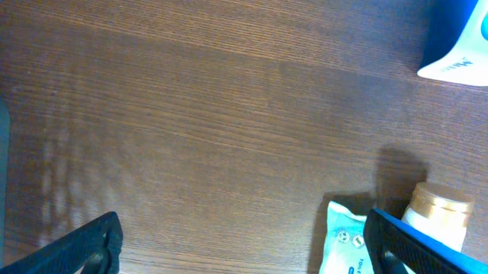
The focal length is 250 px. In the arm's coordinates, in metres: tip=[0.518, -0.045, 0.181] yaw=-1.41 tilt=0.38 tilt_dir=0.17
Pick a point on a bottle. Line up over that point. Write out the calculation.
Bottle: pixel (439, 209)
Spot straight below the gripper: (244, 153)
Gap right in the picture: about 0.193 m
Gap up in the picture: about -0.047 m
Picture right, in the arm's axes = (cos(yaw), sin(yaw)) = (cos(-1.41), sin(-1.41)) = (0.160, -0.987)
Picture up, in the arm's axes = (-sin(yaw), cos(yaw)) = (0.987, 0.160)
Move = gap right * picture right + gap up * picture up = 0.193 * (0.160, -0.987) + (-0.047) * (0.987, 0.160) = (-0.016, -0.198) m
New position = tip + move = (0.518, -0.045) + (-0.016, -0.198) = (0.502, -0.243) m
Distance to move = sqrt((-0.016)^2 + (-0.198)^2) = 0.199 m
Lined up already (within 0.02 m)? 0.199 >= 0.02, so no
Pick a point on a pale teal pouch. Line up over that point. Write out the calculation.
Pale teal pouch: pixel (346, 257)
Spot straight below the gripper: (244, 153)
Gap right in the picture: about 0.113 m
Gap up in the picture: about -0.111 m
Picture right, in the arm's axes = (cos(yaw), sin(yaw)) = (cos(-1.41), sin(-1.41)) = (0.160, -0.987)
Picture up, in the arm's axes = (-sin(yaw), cos(yaw)) = (0.987, 0.160)
Move = gap right * picture right + gap up * picture up = 0.113 * (0.160, -0.987) + (-0.111) * (0.987, 0.160) = (-0.091, -0.129) m
New position = tip + move = (0.518, -0.045) + (-0.091, -0.129) = (0.427, -0.174) m
Distance to move = sqrt((-0.091)^2 + (-0.129)^2) = 0.158 m
Lined up already (within 0.02 m)? 0.158 >= 0.02, so no
